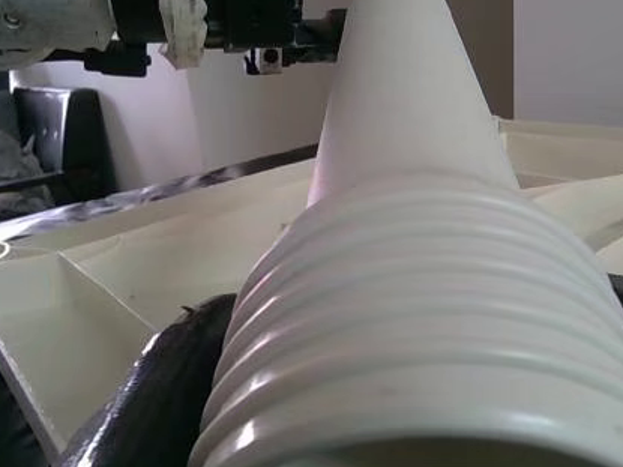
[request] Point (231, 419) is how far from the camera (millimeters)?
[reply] about 56 mm
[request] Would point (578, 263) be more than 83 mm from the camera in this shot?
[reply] no
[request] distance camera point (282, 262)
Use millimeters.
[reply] about 67 mm
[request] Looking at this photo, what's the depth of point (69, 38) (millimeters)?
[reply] about 216 mm
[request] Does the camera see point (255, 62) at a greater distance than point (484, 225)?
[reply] yes
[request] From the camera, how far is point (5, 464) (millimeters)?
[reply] about 254 mm
